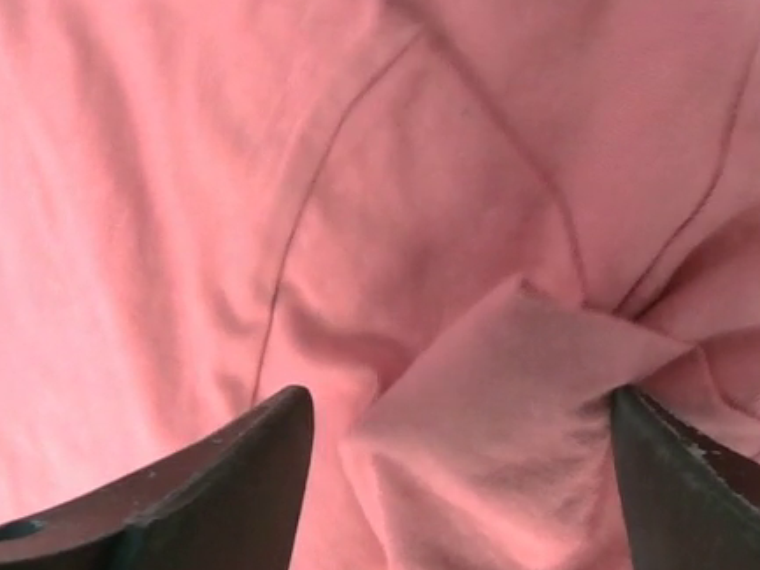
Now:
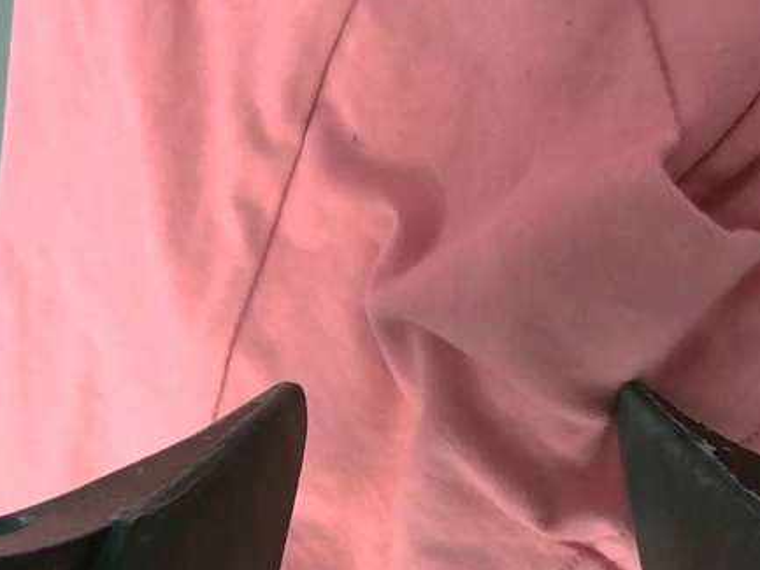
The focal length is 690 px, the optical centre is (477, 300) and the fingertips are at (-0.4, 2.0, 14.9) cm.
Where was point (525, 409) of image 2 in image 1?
[492, 533]
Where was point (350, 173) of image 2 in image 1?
[319, 344]
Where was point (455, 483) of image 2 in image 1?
out of view
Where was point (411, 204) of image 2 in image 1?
[378, 364]
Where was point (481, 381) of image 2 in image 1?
[449, 516]
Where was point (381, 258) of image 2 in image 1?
[354, 412]
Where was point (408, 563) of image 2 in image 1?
out of view
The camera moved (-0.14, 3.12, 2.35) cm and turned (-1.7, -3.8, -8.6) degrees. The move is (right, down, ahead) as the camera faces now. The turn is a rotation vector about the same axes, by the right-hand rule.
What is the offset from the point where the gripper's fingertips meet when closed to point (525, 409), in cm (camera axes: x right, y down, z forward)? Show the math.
In image 1: (492, 533)
Lens distortion: small
Without the rotation = (492, 533) rotated by (1.7, 3.8, 8.6) degrees = (504, 514)
Shift in y = 514 - 409 = 105 px
Pixels from centre = 514 - 300 = 214 px
Depth = (focal length × move down - pixels from centre × move ahead) / shift = (690 × 3.12 - 214 × 2.35) / 105 = (2152.8 - 502.9) / 105 = 1649.9 / 105 = 15.7 cm
Right of the camera = (x - centre x) × depth / focal length = (525 - 477) × 15.7 / 690 = 1.1 cm
Down from the camera = (y - centre y) × depth / focal length = (409 - 300) × 15.7 / 690 = 2.5 cm
Offset = (right, down, depth) - fingertips = (1.1, 2.5, 15.7) - (-0.4, 2.0, 14.9) = (1.5, 0.5, 0.8) cm
Between the fingers? yes
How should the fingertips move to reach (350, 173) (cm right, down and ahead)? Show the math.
In image 1: (319, 344)
Lens distortion: small
Without the rotation = (319, 344) rotated by (1.7, 3.8, 8.6) degrees = (363, 303)
Shift in y = 303 - 173 = 130 px
Pixels from centre = 303 - 300 = 3 px
Depth = (focal length × move down - pixels from centre × move ahead) / shift = (690 × 3.12 - 3 × 2.35) / 130 = (2152.8 - 7.05) / 130 = 2145.75 / 130 = 16.5 cm
Right of the camera = (x - centre x) × depth / focal length = (350 - 477) × 16.5 / 690 = -3.0 cm
Down from the camera = (y - centre y) × depth / focal length = (173 - 300) × 16.5 / 690 = -3.0 cm
Offset = (right, down, depth) - fingertips = (-3.0, -3.0, 16.5) - (-0.4, 2.0, 14.9) = (-2.6, -5.0, 1.6) cm
Between the fingers? no
